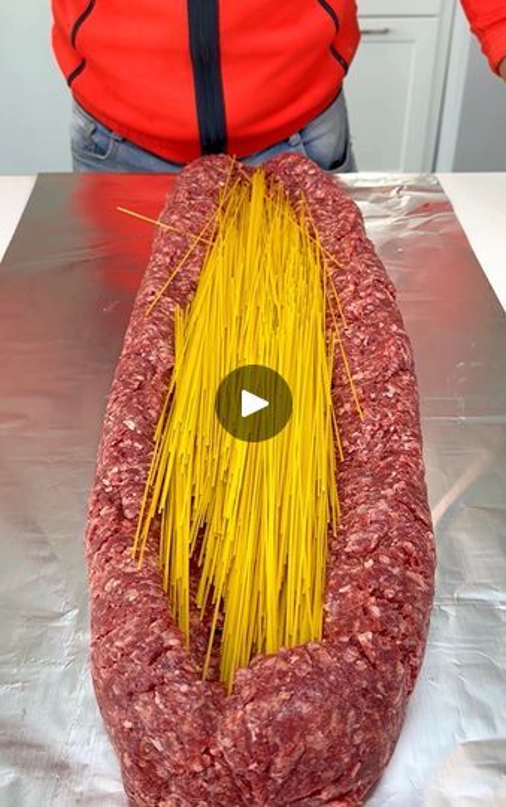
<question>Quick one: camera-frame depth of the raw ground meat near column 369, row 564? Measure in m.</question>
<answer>about 1.110m</answer>
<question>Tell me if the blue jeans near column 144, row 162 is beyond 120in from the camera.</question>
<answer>no</answer>
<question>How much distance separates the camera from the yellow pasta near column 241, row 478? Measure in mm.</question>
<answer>about 1163mm</answer>
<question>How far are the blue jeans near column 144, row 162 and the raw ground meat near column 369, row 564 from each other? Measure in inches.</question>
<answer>about 33.0in</answer>
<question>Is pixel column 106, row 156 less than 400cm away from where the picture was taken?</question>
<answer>yes</answer>
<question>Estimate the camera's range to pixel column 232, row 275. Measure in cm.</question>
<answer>about 136.3cm</answer>
